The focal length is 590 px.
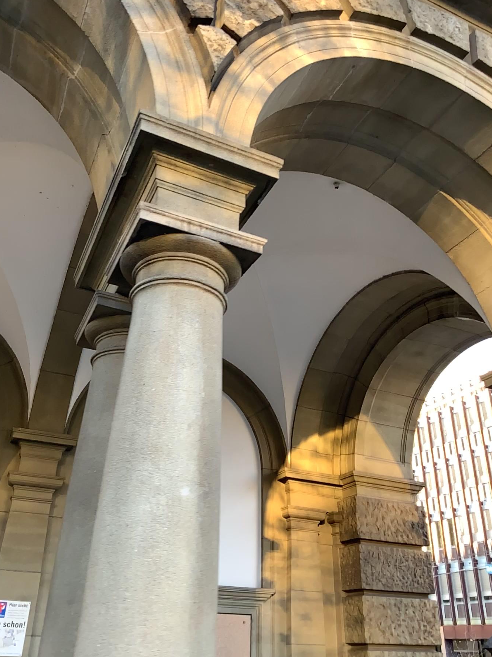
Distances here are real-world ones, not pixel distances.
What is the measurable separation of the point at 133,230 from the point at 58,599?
141 cm

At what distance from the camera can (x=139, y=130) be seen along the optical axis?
2320 millimetres

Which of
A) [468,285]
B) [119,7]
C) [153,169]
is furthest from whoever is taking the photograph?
[468,285]

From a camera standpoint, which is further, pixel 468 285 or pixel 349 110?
pixel 468 285

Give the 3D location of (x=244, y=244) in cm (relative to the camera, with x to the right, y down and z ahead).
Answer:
(-1, -32, 225)

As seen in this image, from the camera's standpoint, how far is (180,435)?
6.19 ft

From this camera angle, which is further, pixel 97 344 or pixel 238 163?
pixel 97 344

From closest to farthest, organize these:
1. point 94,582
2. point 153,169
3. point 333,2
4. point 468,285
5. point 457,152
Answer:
point 94,582
point 153,169
point 333,2
point 457,152
point 468,285

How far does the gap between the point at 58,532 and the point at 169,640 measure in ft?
3.15

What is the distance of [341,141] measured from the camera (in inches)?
160

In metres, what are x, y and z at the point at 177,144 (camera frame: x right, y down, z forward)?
(-0.27, -0.72, 2.30)

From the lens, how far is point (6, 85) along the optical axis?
3665 mm

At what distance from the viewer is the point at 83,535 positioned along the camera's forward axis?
2.30 meters

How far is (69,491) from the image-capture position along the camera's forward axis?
2.45 m

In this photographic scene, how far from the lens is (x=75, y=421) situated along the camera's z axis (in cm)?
266

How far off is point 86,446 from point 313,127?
2575 mm

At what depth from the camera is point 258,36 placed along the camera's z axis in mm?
2953

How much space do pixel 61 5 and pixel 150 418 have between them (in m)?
2.31

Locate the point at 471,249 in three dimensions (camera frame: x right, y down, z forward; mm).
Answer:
(1693, -591, 4433)

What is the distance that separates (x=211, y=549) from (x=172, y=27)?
7.37ft

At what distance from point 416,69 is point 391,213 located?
4.25 ft

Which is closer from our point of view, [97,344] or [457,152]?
[97,344]

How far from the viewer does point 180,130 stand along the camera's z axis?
7.63 feet
